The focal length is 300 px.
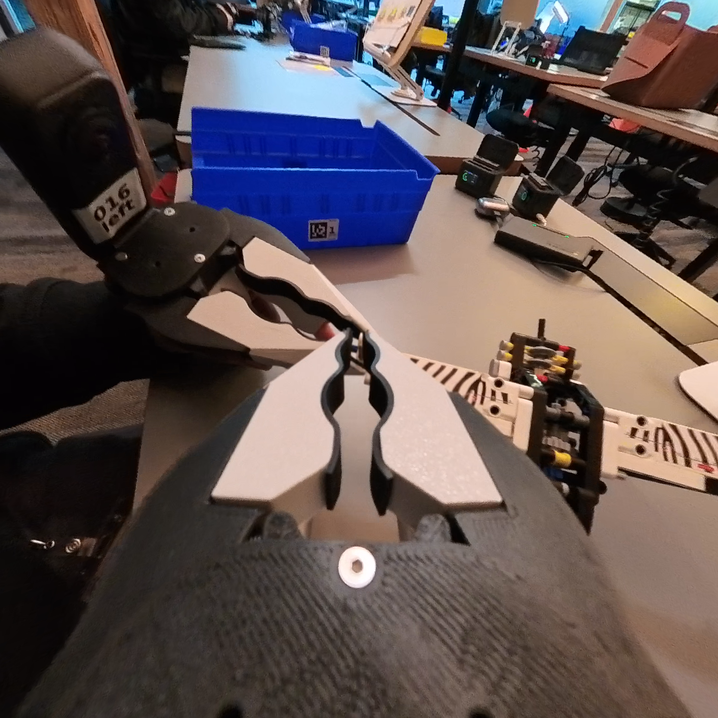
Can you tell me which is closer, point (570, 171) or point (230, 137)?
point (230, 137)

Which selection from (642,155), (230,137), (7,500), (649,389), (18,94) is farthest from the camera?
(642,155)

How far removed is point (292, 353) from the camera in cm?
16.4

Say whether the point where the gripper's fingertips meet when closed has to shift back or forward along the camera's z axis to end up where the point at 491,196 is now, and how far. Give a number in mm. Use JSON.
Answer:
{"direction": "forward", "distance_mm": 448}

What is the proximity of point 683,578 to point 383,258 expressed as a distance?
409mm

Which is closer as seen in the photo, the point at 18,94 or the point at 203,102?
the point at 18,94

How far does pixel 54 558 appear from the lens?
235mm

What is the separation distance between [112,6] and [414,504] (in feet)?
7.694

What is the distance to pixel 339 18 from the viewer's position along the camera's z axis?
4065 millimetres

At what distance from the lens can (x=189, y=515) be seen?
61 mm

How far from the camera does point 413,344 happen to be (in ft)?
1.056

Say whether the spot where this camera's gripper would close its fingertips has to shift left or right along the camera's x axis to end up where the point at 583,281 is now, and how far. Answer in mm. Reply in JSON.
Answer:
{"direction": "right", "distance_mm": 335}

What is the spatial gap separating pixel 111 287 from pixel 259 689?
198 mm

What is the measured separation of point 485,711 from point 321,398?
6.8 centimetres

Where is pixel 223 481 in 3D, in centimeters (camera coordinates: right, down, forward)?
(-3.0, 2.7, 6.7)

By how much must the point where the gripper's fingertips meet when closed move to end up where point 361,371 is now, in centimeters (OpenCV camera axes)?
(0.1, 2.2, 2.2)

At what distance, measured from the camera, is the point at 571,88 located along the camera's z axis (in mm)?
1687

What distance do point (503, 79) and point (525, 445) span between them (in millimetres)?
2811

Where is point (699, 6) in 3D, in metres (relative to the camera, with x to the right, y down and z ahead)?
(4.330, -4.477, 3.831)

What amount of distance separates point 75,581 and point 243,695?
30.6 cm

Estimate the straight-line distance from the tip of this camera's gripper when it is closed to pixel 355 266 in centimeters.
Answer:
27.1

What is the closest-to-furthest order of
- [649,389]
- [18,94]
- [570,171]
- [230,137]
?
1. [18,94]
2. [649,389]
3. [230,137]
4. [570,171]

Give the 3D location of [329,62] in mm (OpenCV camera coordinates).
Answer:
(-128, -1295, 1315)

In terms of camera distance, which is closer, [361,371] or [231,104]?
[361,371]

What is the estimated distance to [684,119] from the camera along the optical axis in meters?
1.387

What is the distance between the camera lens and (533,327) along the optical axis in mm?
366

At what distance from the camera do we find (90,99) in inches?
4.46
